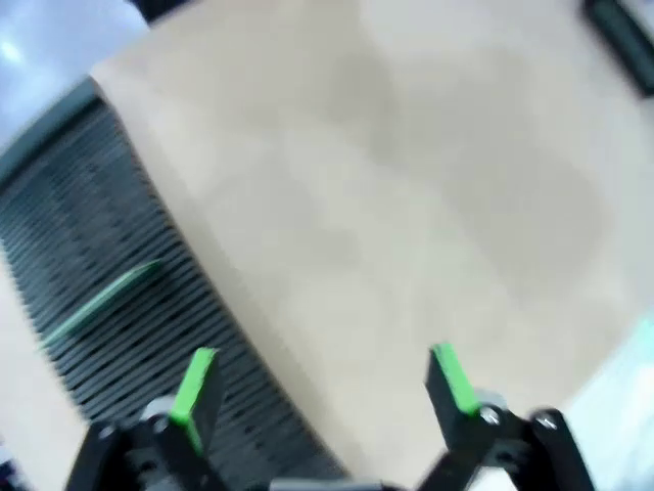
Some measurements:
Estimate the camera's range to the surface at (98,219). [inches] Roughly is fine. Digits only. 11
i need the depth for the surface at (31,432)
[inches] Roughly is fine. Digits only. 11
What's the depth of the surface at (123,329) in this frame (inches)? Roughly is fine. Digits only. 11
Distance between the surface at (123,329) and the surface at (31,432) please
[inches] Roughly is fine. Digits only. 8
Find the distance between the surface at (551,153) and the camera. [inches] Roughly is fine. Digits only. 13
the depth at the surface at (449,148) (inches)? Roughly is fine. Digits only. 13
